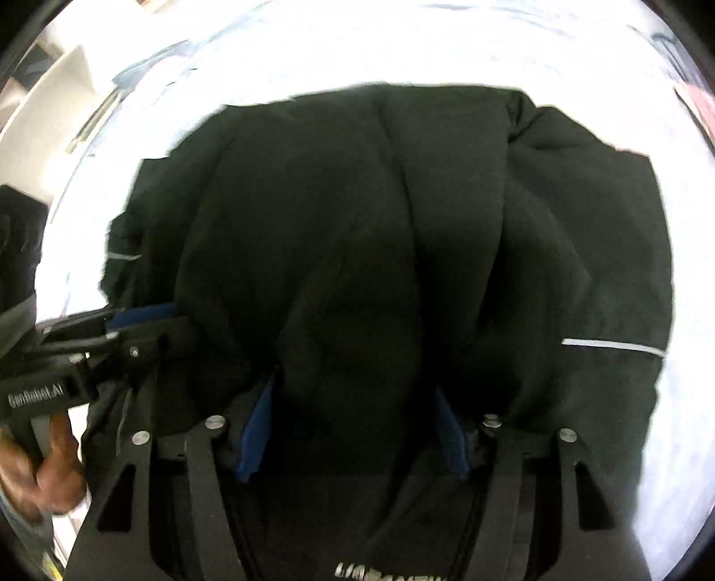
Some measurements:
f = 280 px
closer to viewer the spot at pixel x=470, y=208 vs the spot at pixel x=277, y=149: spot at pixel x=470, y=208
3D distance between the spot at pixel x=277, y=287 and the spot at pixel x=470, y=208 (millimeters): 84
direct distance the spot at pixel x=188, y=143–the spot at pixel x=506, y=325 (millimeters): 208
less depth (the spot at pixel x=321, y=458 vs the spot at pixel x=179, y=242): spot at pixel x=321, y=458
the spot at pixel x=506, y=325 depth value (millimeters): 92
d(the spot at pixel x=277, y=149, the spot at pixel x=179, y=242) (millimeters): 79
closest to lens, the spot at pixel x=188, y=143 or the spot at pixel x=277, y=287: spot at pixel x=277, y=287
